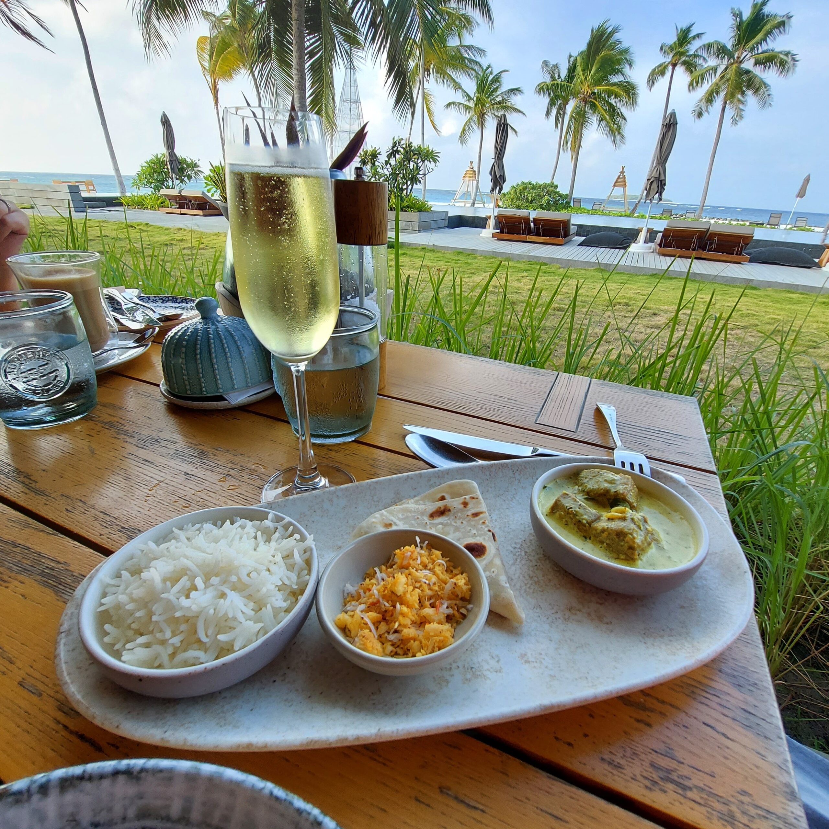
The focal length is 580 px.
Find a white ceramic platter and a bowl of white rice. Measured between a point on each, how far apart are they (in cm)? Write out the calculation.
White ceramic platter: at (468, 686), depth ≈ 26.3 cm
Bowl of white rice: at (200, 601), depth ≈ 26.3 cm
Offset across the image ≈ 12.7 cm
Depth offset = 26.3 − 26.3 = 0.0 cm
Distance = √(offset across the image² + depth offset²) = √(12.7² + 0.0²) = 12.7 cm
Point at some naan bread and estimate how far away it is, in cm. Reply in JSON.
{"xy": [458, 527], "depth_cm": 34.8}
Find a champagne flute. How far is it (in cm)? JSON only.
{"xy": [283, 255], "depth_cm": 35.4}
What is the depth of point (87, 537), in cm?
35.8
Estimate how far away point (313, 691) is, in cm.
25.9
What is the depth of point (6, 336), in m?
0.445
